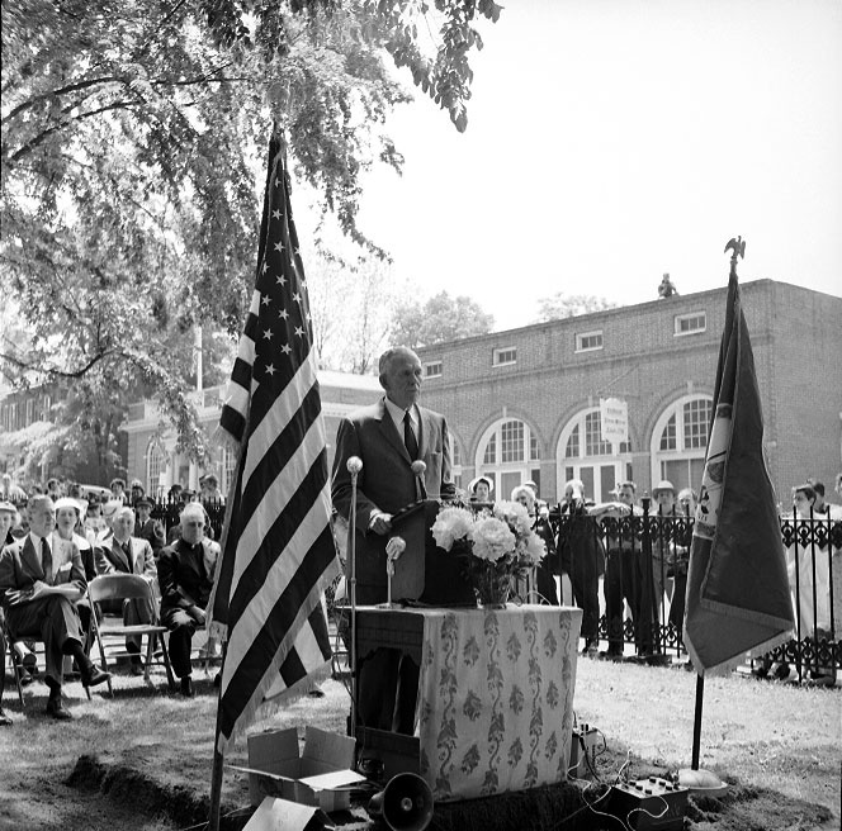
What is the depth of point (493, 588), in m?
5.262
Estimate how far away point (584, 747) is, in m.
5.691
